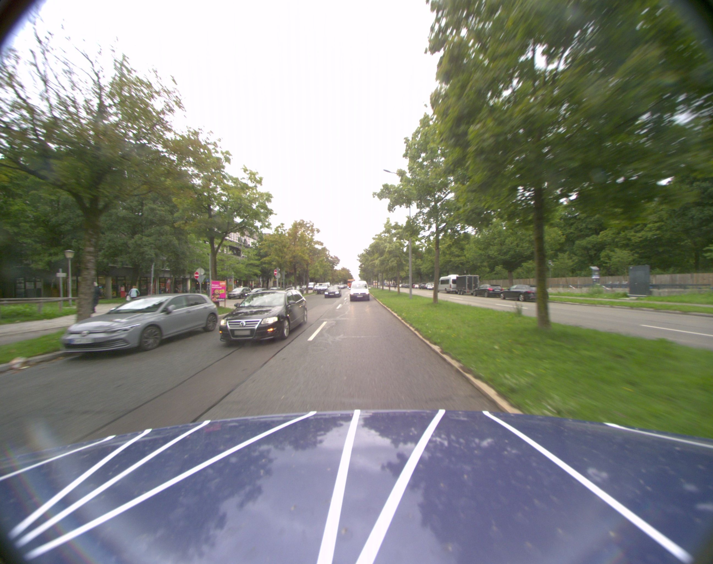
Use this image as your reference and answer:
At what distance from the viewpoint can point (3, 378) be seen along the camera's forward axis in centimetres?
519

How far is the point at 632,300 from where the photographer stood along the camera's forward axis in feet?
55.5

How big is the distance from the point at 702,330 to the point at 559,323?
12.1 ft

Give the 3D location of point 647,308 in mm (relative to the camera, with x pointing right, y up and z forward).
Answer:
(15788, -1272, 13664)

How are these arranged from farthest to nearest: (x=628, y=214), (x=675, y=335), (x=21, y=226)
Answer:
(x=21, y=226)
(x=675, y=335)
(x=628, y=214)

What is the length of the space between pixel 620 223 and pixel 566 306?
13.2 metres

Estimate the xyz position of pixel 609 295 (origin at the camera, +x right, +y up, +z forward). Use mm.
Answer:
(19186, -775, 19094)

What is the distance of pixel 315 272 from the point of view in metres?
47.4

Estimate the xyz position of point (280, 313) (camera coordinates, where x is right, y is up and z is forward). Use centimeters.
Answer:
(-228, -84, 742)

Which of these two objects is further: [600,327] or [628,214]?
[600,327]

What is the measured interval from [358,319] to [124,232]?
79.1 ft

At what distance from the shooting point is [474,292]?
29837 millimetres

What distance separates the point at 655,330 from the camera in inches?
311

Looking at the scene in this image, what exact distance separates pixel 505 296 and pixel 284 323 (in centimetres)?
2253

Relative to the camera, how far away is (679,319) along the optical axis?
10.5m

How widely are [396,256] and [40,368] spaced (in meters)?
21.0

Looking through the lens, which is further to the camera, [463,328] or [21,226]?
[21,226]

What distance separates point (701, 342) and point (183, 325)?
1436 centimetres

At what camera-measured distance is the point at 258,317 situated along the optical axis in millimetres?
6823

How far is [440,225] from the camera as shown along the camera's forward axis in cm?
1202

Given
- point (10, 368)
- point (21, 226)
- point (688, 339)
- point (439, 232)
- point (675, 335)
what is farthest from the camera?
point (21, 226)

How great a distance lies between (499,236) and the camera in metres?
33.1
